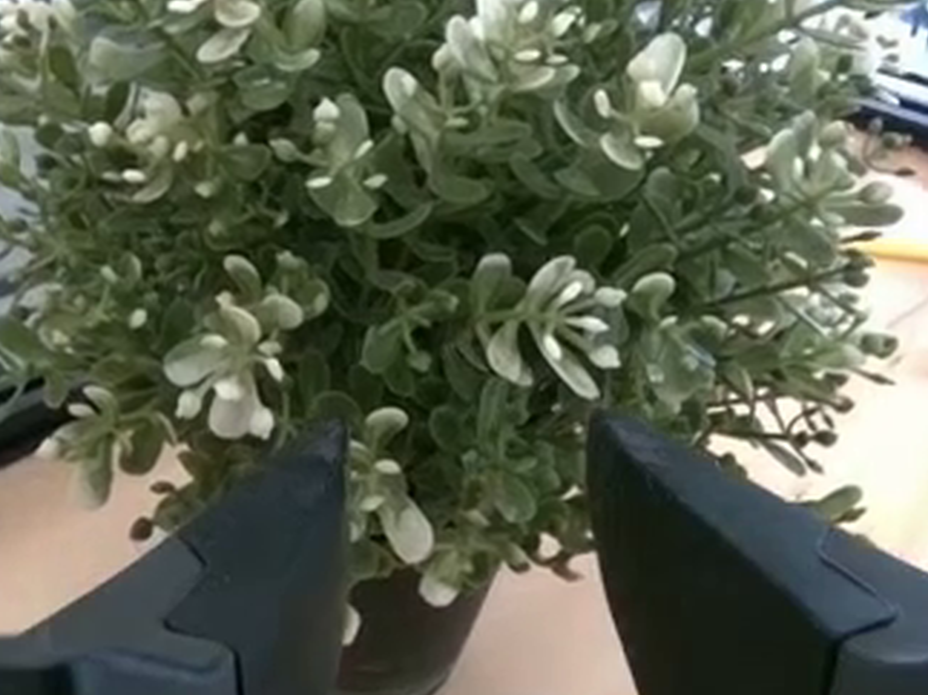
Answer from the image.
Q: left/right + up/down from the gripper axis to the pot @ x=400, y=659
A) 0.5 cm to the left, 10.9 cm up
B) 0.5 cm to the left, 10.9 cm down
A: B
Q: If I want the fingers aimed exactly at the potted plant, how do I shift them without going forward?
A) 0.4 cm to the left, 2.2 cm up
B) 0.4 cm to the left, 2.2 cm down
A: A
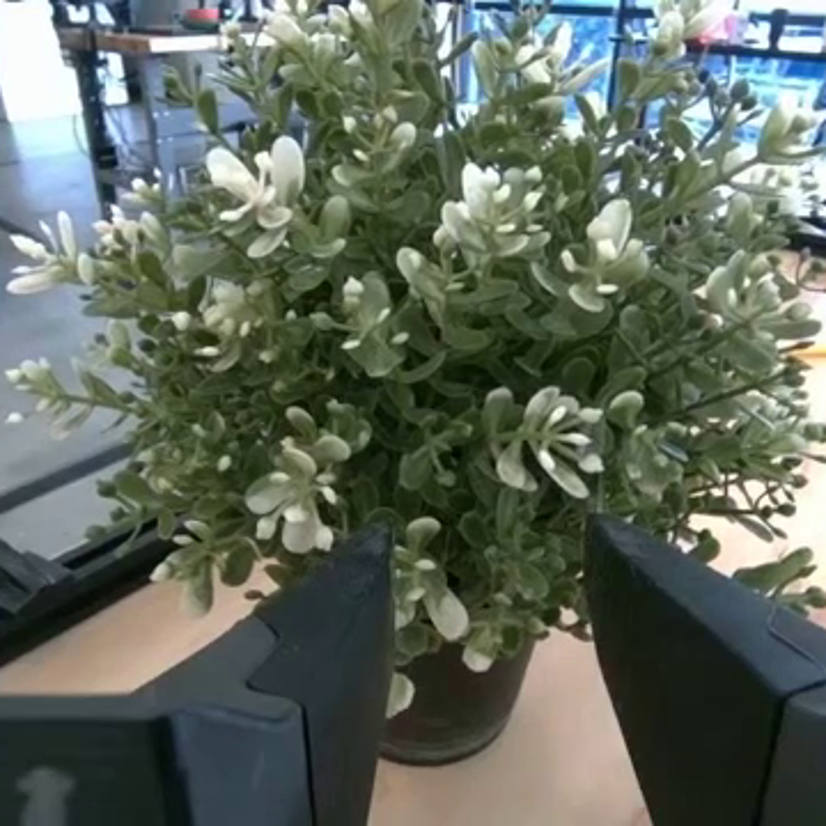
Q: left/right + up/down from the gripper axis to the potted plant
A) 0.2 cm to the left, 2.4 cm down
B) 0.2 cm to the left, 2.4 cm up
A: B
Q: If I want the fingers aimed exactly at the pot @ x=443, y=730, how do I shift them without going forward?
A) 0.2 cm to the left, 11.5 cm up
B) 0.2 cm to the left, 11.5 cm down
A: B
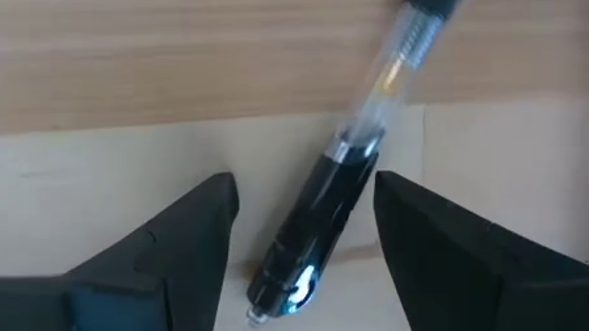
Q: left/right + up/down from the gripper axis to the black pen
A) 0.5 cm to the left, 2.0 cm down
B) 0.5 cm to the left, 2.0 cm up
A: A
